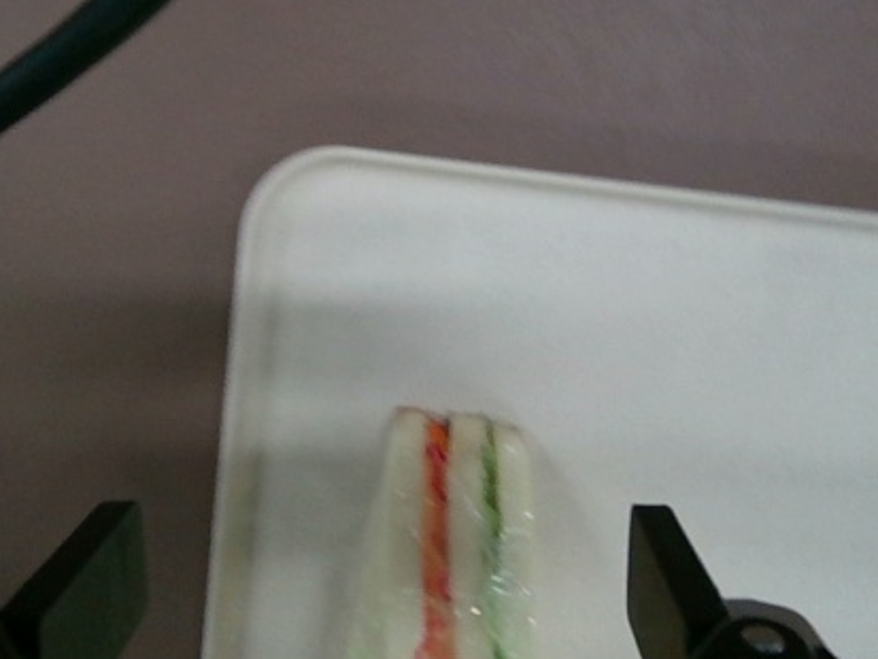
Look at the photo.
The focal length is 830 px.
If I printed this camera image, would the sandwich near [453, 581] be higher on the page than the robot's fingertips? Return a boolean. False
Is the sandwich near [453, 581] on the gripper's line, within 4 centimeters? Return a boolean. False
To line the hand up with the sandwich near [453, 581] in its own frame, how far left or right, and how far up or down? 1.2 centimeters to the right, 5.9 centimeters down
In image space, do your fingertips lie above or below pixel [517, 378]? Below
